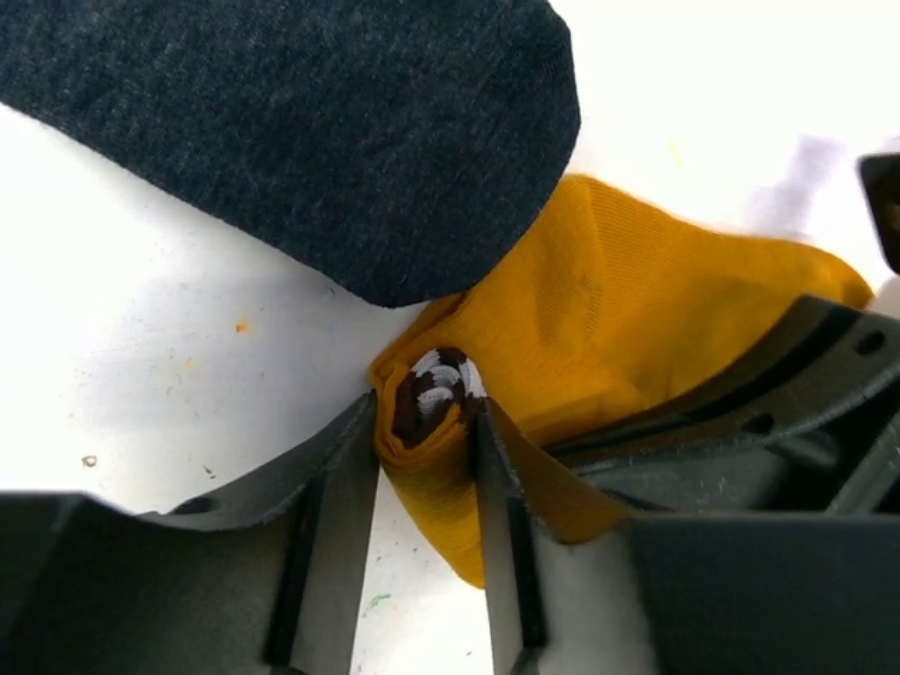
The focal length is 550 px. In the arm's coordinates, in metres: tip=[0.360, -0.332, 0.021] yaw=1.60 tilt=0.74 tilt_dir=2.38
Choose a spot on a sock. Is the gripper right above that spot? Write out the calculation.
Sock: pixel (388, 141)
Spot straight below the gripper: (426, 406)
Error right in the picture ≈ -0.009 m
Error up in the picture ≈ 0.068 m
Picture right, in the arm's axes = (cos(yaw), sin(yaw)) = (cos(1.60), sin(1.60)) = (-0.029, 1.000)
Picture up, in the arm's axes = (-sin(yaw), cos(yaw)) = (-1.000, -0.029)
Move = error right · picture right + error up · picture up = -0.009 · (-0.029, 1.000) + 0.068 · (-1.000, -0.029) = (-0.068, -0.011) m
Target = tip + move = (0.360, -0.332) + (-0.068, -0.011) = (0.292, -0.343) m
Distance to move = √((-0.068)² + (-0.011)²) = 0.069 m
Lined up (within 0.02 m)? 0.069 ≥ 0.02, so no
